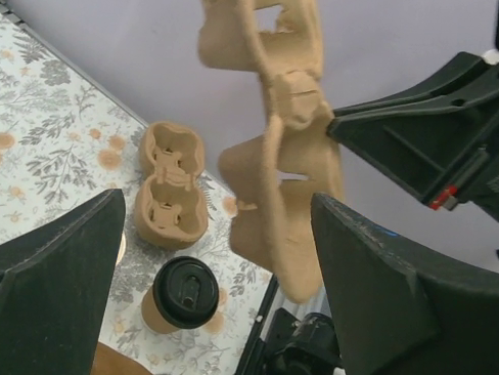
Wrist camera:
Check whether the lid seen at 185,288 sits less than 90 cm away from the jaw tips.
yes
